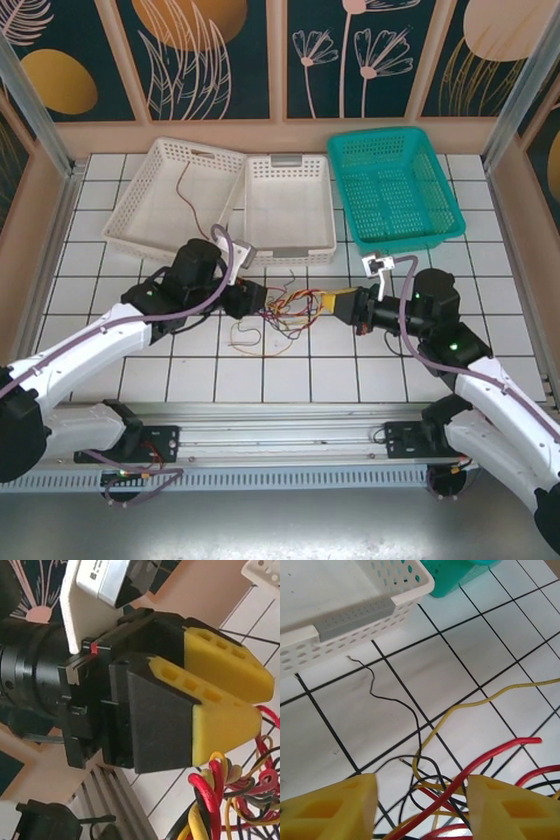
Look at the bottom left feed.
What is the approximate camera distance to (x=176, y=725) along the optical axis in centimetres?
19.4

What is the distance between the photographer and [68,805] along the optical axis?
814 mm

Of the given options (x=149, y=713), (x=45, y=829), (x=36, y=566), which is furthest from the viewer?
(x=36, y=566)

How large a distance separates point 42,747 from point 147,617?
0.588m

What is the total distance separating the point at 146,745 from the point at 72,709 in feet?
0.132

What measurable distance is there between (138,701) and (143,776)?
459 millimetres

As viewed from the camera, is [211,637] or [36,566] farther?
[36,566]

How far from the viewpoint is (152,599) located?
776mm

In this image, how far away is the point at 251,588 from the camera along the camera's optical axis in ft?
2.382

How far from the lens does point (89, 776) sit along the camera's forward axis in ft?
2.678

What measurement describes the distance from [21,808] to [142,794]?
0.640ft

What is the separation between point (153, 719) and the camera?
198mm

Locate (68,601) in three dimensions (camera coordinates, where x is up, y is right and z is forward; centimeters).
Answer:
(4.8, -3.4, 21.0)

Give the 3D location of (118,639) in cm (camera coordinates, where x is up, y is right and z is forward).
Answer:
(3.1, -1.0, 22.0)

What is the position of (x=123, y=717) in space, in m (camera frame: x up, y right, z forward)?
(-0.009, -0.008, 0.211)

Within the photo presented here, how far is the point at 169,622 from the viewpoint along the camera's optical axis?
0.813 feet

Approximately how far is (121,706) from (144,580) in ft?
0.231

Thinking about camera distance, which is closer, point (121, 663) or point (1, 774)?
point (121, 663)

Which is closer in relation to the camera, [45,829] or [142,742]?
[142,742]

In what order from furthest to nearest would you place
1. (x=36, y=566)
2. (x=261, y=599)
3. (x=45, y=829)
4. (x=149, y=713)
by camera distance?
(x=36, y=566)
(x=261, y=599)
(x=45, y=829)
(x=149, y=713)

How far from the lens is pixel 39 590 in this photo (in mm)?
729

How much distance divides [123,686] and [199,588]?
0.637 m

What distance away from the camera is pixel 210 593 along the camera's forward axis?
0.800m
